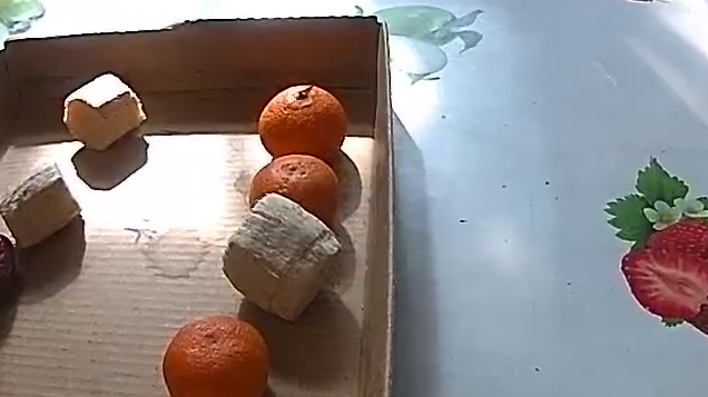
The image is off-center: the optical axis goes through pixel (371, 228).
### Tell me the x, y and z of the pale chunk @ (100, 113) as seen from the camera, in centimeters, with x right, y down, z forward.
[-11.9, -5.2, 28.0]

